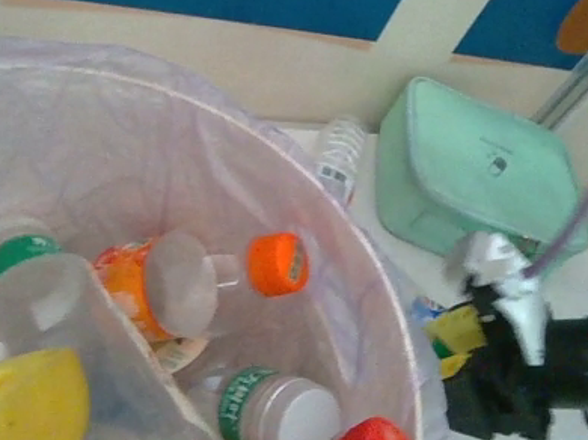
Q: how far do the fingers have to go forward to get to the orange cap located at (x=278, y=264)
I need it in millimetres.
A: 165 mm
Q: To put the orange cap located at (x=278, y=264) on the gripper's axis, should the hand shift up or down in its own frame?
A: down
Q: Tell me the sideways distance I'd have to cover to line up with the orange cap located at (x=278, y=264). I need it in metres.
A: 0.030 m left
